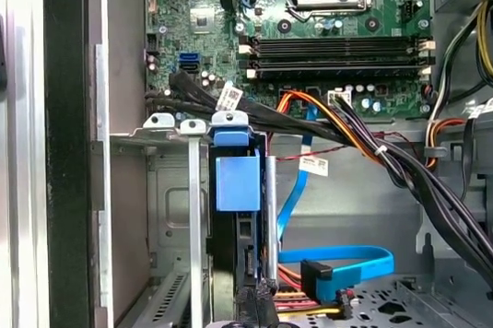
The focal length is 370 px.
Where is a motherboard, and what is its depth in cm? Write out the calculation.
Pixel: (322, 16)
Endpoints: (146, 28), (430, 28)
Span in pixels = 430 - 146 = 284 px
True span ~ 24.2 cm
Distance = focal length * true span / span in pixels = 370 * 24.2 / 284 = 31.5 cm
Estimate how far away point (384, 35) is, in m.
0.309
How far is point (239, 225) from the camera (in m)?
0.180
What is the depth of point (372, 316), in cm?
26.6
